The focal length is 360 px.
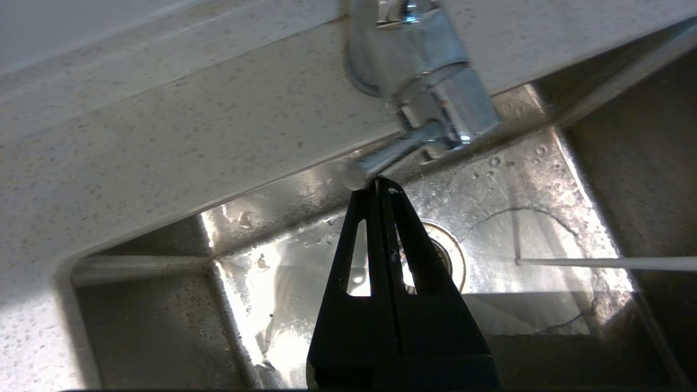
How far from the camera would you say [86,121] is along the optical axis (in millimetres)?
223

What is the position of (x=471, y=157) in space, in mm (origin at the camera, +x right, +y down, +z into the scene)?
(157, -56, 443)

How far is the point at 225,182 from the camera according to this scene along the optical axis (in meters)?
0.215

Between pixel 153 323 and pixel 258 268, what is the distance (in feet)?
0.452

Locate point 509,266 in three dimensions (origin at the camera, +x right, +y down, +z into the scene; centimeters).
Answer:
(19.8, 7.9, 42.8)

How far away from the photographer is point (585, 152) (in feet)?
1.379

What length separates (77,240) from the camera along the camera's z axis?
0.703 feet

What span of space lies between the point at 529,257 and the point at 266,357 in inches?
13.29

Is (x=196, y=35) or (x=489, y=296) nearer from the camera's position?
(x=196, y=35)

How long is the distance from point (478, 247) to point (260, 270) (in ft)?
0.873

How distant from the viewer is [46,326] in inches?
8.58

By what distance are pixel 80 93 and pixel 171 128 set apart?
0.063 m

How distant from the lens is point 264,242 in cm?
42.4

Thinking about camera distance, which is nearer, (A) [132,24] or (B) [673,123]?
(A) [132,24]

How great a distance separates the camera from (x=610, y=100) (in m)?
0.363

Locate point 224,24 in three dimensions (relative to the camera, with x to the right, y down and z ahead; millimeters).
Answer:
(-80, -114, 228)

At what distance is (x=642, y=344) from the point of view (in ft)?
1.360

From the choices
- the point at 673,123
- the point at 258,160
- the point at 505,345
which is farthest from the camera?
the point at 505,345

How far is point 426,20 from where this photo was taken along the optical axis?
154mm

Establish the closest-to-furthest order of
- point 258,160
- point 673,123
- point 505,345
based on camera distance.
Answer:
point 258,160
point 673,123
point 505,345

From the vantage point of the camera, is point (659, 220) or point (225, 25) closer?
point (225, 25)

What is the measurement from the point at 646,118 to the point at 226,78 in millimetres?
385

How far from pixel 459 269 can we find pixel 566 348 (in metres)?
0.156
